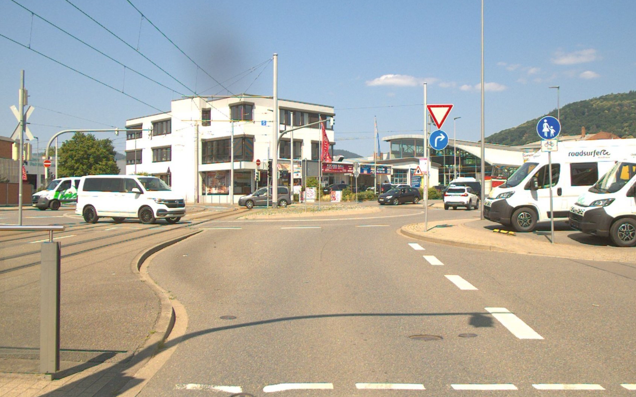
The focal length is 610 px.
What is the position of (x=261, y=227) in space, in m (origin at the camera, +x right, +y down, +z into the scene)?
(-2.13, 1.04, 22.75)

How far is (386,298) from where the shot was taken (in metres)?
8.45

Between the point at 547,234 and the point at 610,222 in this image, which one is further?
the point at 547,234

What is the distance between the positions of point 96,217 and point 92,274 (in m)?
17.1

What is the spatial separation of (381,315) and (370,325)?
0.51m

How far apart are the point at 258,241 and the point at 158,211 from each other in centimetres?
856

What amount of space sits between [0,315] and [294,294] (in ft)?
12.2

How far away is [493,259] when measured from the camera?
42.5 ft

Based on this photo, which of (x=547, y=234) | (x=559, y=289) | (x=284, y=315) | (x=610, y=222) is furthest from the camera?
(x=547, y=234)

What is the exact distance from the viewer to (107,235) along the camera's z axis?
18.7 meters

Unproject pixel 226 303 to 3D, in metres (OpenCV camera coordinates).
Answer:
(-1.19, 1.31, 7.98)

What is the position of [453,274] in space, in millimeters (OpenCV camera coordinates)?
(2425, 1291, 10815)

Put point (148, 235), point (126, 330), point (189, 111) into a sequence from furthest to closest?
point (189, 111), point (148, 235), point (126, 330)

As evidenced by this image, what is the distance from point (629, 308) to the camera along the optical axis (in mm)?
7677

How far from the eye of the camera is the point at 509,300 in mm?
8210

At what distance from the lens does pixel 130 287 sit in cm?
865

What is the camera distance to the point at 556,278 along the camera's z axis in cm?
1035

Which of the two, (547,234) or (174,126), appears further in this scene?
(174,126)

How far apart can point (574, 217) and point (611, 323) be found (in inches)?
421

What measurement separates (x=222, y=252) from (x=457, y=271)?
5971mm

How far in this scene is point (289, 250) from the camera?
14.8 metres

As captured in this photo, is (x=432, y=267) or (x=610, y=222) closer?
(x=432, y=267)

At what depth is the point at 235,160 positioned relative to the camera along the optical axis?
74520 mm
